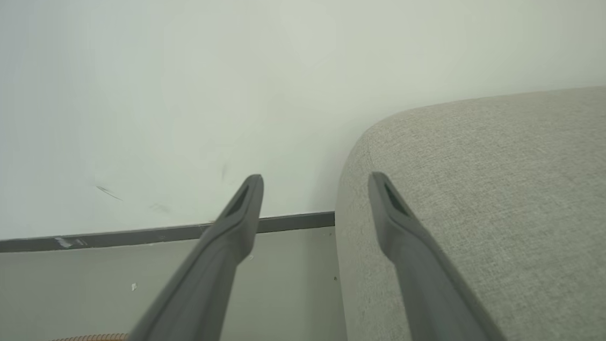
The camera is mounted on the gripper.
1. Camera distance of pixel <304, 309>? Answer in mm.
479 millimetres, roughly.
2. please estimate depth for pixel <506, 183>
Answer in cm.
Approximately 17.7 centimetres.
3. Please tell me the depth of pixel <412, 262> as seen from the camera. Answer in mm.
72 millimetres, roughly.
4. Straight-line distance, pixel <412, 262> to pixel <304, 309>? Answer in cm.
Around 46.8 centimetres, point to point.
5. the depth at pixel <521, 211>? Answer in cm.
15.8 centimetres.
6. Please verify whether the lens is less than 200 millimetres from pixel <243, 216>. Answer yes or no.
Yes
